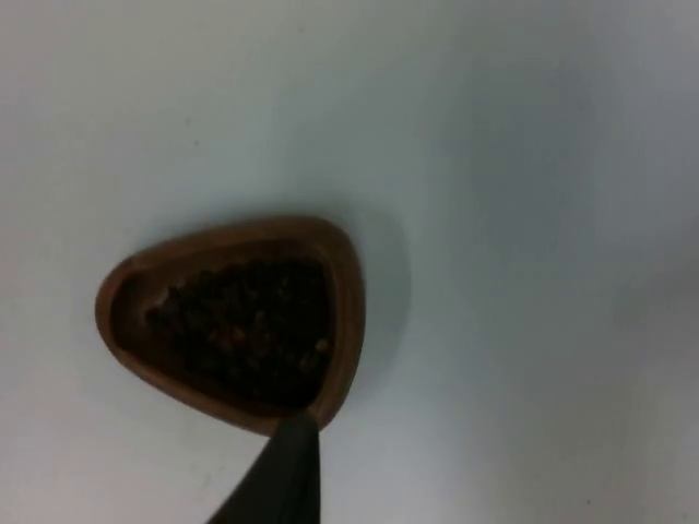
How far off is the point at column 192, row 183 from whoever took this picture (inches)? 10.2 in
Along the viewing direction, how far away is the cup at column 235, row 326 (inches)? 9.6 in
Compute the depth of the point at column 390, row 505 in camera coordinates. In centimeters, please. 24.0 cm
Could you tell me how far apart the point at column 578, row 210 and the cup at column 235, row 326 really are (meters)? 0.132 m
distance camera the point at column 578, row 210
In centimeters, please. 24.2 cm
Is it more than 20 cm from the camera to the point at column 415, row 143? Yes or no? yes
